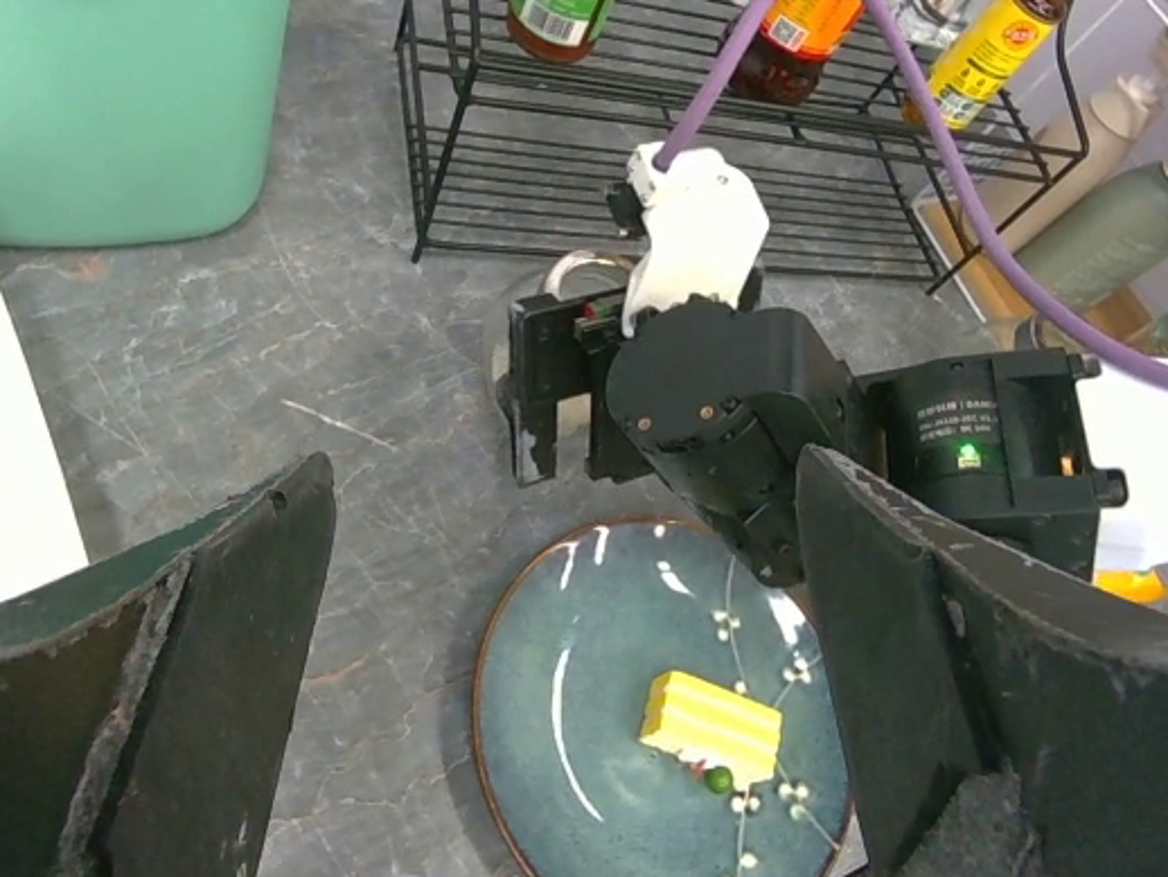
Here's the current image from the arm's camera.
> If the yellow block near (x=704, y=722) tows the small yellow bottle near (x=1024, y=12) behind it, which way is the pair heading in the image, right or left?
left
> If the camera were centred on the yellow block near (x=704, y=722) and should pan to centre the small yellow bottle near (x=1024, y=12), which pan direction would be an error, left or right?
left
